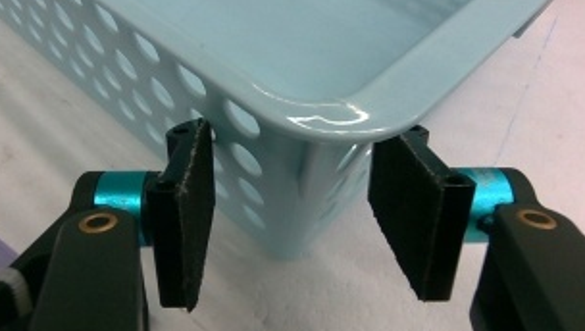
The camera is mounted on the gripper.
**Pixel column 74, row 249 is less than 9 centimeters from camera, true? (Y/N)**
Y

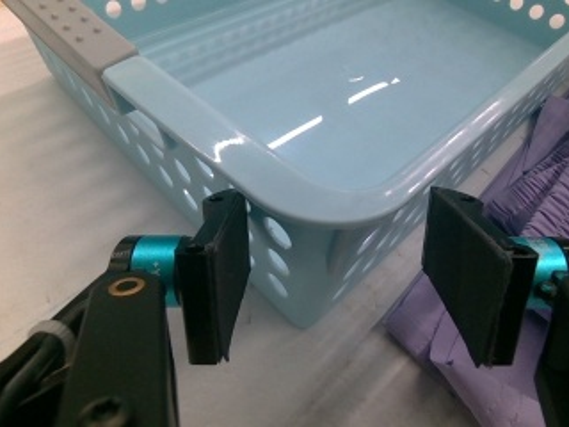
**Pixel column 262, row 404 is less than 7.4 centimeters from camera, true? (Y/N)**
N

